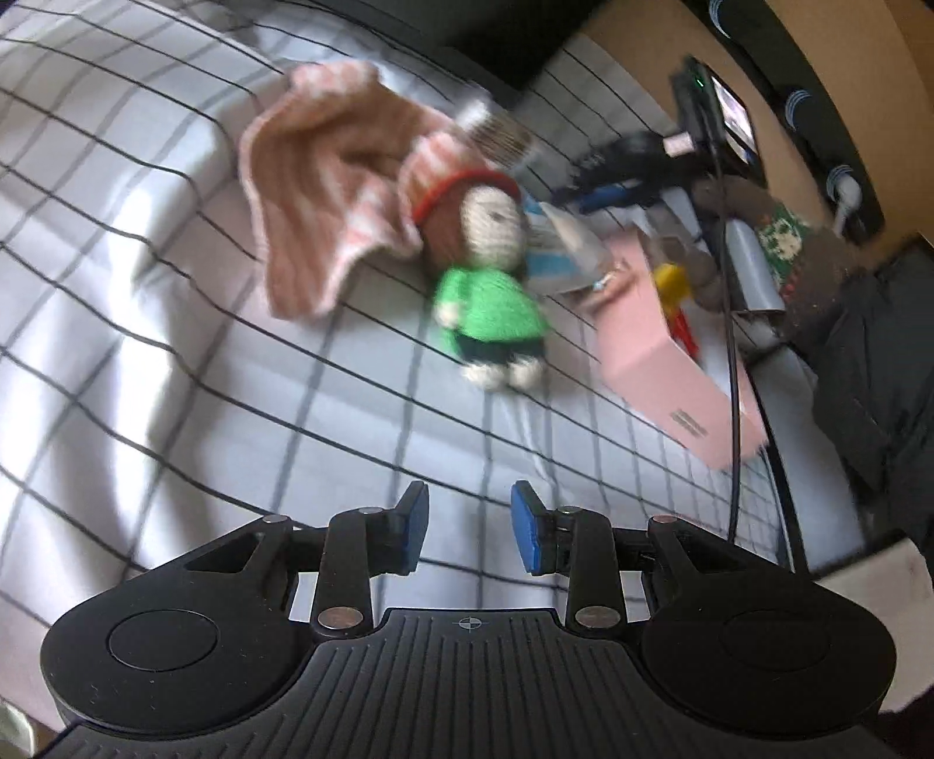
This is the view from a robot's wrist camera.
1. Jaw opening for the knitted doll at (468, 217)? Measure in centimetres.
5.5 cm
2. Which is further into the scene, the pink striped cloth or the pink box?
the pink box
